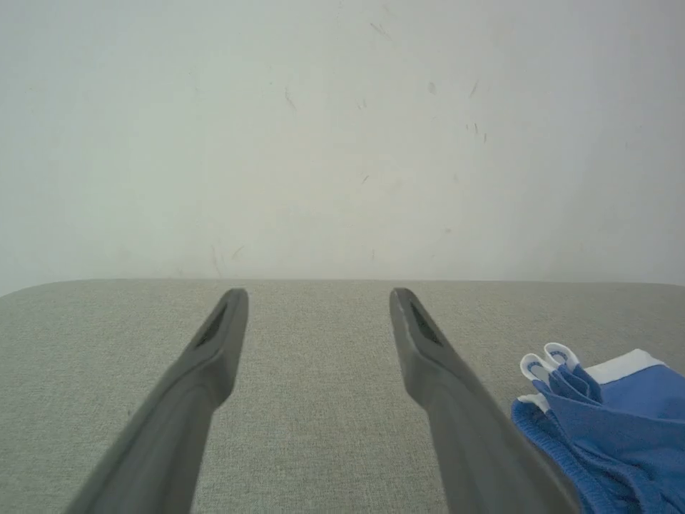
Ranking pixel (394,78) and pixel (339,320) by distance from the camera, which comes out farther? pixel (394,78)
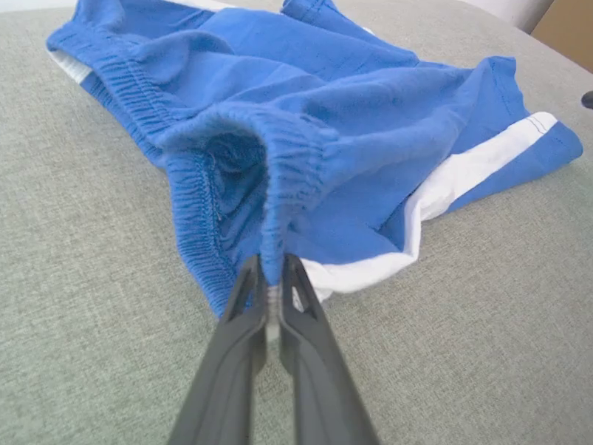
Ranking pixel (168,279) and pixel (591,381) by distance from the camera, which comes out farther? pixel (591,381)
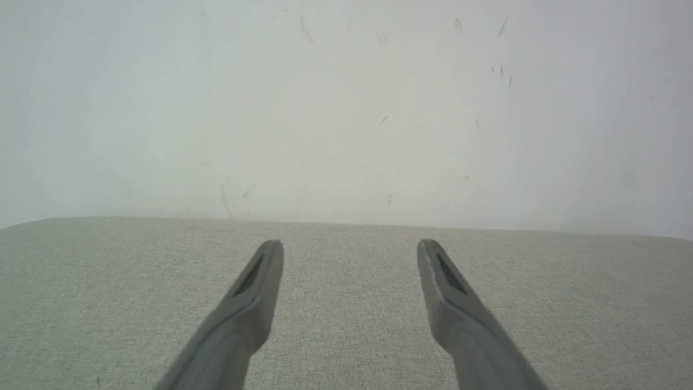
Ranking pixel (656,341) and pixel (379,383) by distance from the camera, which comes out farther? pixel (656,341)
